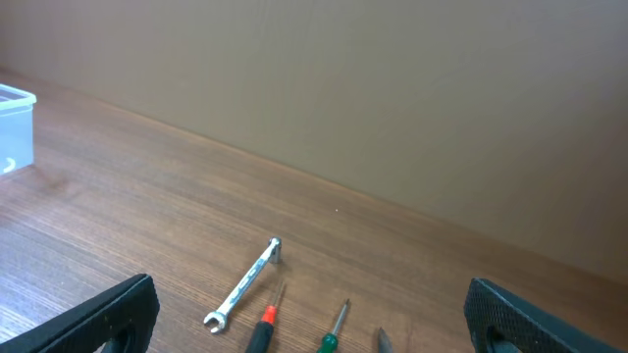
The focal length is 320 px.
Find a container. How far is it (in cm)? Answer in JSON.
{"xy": [18, 101], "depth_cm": 38.3}
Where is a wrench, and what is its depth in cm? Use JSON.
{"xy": [217, 317], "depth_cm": 29.3}
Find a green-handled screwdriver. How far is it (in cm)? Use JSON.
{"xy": [330, 338], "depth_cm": 29.6}
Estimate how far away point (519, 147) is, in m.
0.54
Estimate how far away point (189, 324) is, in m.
0.29
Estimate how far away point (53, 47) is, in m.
0.72
